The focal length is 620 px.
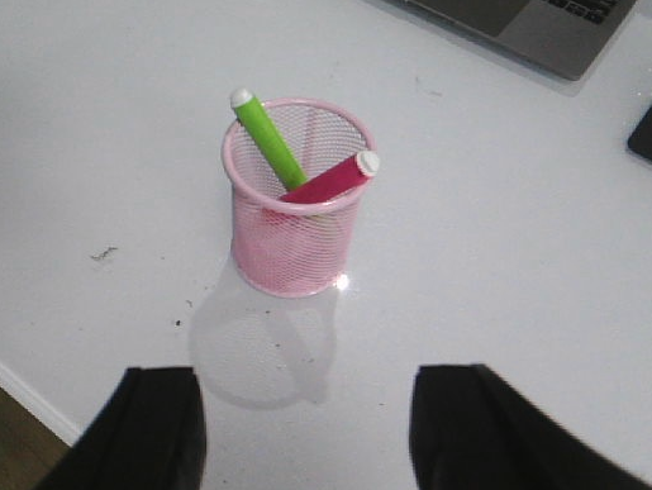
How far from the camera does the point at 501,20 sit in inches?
24.04

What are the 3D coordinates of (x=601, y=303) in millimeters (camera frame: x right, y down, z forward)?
(189, 40, 442)

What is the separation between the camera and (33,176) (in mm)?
451

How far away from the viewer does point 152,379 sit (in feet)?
0.352

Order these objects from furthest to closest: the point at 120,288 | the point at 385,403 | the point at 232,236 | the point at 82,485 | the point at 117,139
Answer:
the point at 117,139 > the point at 232,236 > the point at 120,288 > the point at 385,403 > the point at 82,485

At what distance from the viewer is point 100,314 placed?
0.393 metres

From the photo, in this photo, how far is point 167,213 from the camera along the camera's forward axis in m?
0.446

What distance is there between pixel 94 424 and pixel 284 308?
317 millimetres

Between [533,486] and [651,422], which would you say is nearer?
[533,486]

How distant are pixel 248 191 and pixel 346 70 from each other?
0.855 ft

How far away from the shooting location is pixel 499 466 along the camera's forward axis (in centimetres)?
8.7

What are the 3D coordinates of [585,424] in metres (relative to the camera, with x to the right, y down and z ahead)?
(0.156, 0.108, 0.388)

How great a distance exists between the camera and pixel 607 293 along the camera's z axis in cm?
44.8

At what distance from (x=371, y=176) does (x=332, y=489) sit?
17.4 cm

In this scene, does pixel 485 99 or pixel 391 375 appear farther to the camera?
pixel 485 99

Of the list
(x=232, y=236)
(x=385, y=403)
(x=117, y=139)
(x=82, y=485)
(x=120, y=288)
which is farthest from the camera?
(x=117, y=139)

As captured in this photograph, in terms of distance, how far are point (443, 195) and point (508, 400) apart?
396 millimetres

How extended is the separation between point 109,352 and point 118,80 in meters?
0.254

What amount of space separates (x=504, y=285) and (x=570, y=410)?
0.092 metres

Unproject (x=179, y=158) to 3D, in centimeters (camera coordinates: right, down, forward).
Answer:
(-11.4, -6.7, 47.8)

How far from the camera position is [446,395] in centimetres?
10.4

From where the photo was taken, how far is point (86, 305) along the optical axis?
15.58 inches

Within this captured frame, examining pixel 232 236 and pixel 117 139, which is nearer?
pixel 232 236
